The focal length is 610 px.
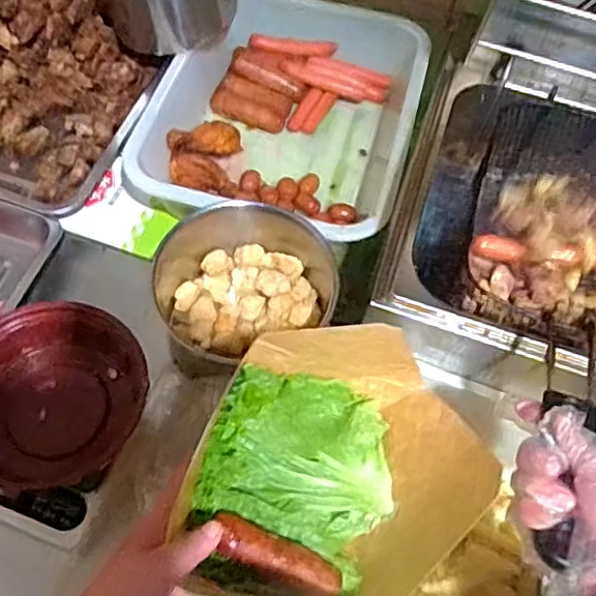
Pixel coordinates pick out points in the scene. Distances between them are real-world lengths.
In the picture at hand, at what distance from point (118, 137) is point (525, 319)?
0.498 m

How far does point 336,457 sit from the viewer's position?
1.623 feet

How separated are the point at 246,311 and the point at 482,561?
321 mm

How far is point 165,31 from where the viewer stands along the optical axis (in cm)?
76.0

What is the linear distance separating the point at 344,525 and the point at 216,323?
25.9 centimetres

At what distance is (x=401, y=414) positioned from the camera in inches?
19.86

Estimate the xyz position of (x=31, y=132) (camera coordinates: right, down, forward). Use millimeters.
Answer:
(-336, -207, 756)

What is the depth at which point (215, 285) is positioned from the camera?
680mm

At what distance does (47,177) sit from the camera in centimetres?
72.8

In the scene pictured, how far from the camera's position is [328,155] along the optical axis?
0.815 m

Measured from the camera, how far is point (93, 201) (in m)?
0.735

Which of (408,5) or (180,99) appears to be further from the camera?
(408,5)

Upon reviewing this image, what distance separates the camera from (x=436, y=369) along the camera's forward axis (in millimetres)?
579

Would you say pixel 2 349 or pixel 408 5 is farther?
pixel 408 5

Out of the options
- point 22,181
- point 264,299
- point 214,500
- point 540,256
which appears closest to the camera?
point 214,500

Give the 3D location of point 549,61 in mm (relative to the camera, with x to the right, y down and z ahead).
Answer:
(266, -251, 684)

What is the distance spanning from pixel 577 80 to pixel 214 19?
0.423 meters

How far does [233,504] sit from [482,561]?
220 mm

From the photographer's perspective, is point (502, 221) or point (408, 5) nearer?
point (502, 221)

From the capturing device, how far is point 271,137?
81.6cm

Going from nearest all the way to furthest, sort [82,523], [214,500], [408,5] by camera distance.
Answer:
[214,500]
[82,523]
[408,5]

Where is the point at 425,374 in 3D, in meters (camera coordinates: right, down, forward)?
(0.118, 0.071, 0.580)

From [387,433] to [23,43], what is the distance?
66.8 cm
